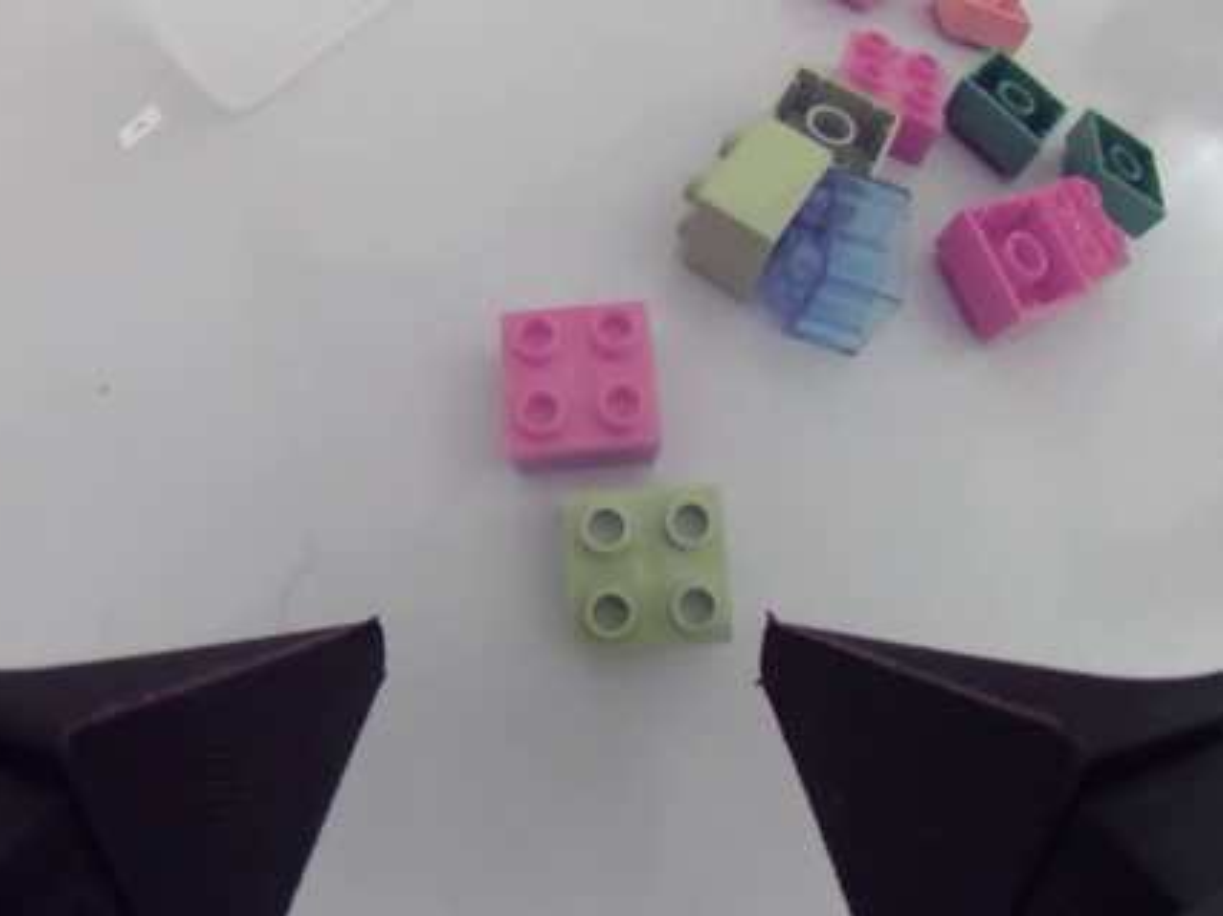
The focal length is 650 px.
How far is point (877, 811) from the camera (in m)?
0.068
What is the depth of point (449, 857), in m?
0.131
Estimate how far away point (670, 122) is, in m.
0.164
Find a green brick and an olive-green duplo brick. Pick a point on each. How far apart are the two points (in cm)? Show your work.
Green brick: pixel (644, 535), depth ~ 12.7 cm
Olive-green duplo brick: pixel (747, 196), depth ~ 12.5 cm
Difference in the image plane ~ 7.4 cm
Depth difference = 12.7 - 12.5 = 0.2 cm
Total distance = sqrt(difference in the image plane**2 + depth difference**2) = sqrt(7.4**2 + 0.2**2) = 7.4 cm
